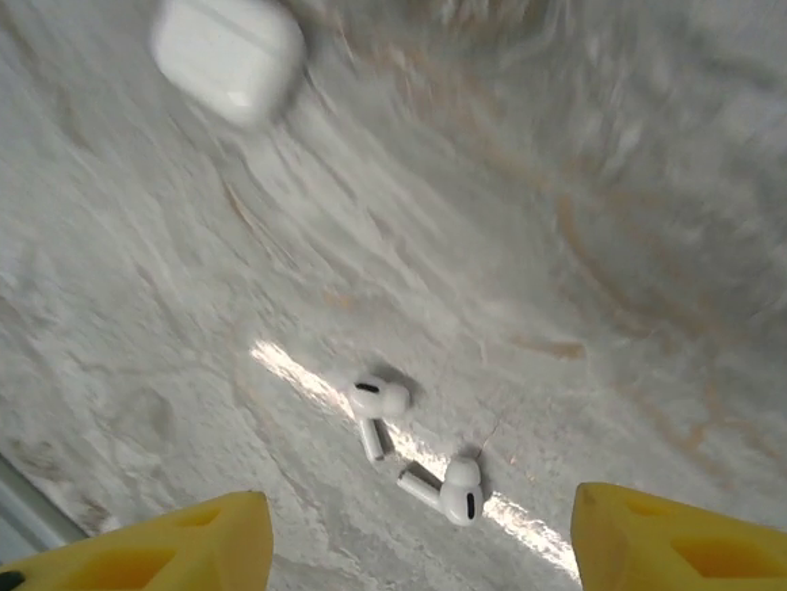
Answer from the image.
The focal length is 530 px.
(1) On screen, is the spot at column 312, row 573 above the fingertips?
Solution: no
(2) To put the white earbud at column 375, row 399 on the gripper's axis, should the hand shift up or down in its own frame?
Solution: down
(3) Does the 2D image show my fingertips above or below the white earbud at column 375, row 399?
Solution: below
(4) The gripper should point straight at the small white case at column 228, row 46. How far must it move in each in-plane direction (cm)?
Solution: left: 7.1, up: 7.6
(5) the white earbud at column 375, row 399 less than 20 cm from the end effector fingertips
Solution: yes
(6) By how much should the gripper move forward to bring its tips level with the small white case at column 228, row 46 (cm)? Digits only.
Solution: 14.9
